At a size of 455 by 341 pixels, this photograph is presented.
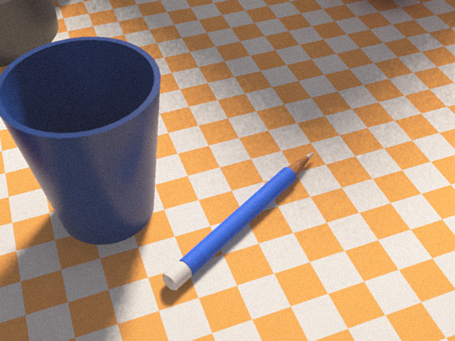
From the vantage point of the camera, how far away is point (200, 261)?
29.4 cm

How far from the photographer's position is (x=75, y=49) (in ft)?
0.958

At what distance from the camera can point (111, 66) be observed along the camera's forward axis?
0.298 meters

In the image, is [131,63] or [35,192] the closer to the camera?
[131,63]

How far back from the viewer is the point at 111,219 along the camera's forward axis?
29.3 cm

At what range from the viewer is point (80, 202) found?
10.95 inches

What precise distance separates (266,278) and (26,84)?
156mm

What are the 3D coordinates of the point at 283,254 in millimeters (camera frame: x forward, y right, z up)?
(306, 30, -45)

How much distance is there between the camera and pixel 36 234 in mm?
316

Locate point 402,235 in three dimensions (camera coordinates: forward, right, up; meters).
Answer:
(0.315, 0.096, -0.036)

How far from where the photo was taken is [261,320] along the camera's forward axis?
279 mm

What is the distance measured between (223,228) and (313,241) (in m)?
0.050

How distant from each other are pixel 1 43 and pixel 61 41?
0.490 ft

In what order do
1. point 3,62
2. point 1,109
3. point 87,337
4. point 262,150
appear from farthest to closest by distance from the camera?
point 3,62 → point 262,150 → point 87,337 → point 1,109

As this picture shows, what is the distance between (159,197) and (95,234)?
0.157 feet

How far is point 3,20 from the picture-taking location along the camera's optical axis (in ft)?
1.323

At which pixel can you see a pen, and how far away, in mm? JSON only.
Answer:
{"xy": [232, 225], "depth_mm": 308}

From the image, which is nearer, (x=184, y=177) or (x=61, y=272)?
(x=61, y=272)
